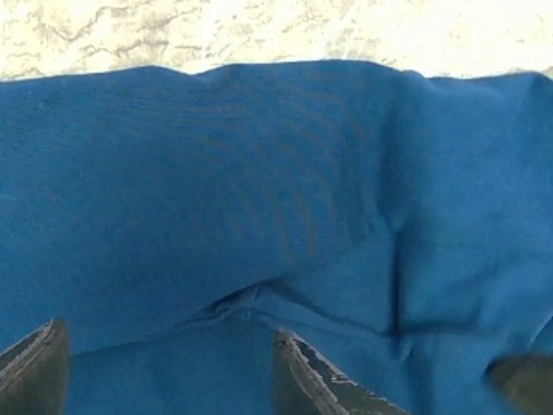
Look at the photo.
<question>From where this photo was taken, how far away is point column 78, row 212, in meters? Return JSON.</question>
<answer>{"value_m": 0.209}</answer>
<question>How far away from the viewer does point column 95, row 408 sit, in meters? Return JSON.</question>
<answer>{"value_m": 0.219}</answer>
<question>camera to point column 437, row 346 distance pls
Give it in meters. Return JSON.</question>
<answer>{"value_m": 0.257}</answer>
<question>So how far away from us is point column 378, row 366 in this picture, in meters? Return JSON.</question>
<answer>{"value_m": 0.263}</answer>
<question>Depth order question: does point column 536, row 209 come after point column 225, row 149 going away from the camera? Return JSON.</question>
<answer>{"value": true}</answer>
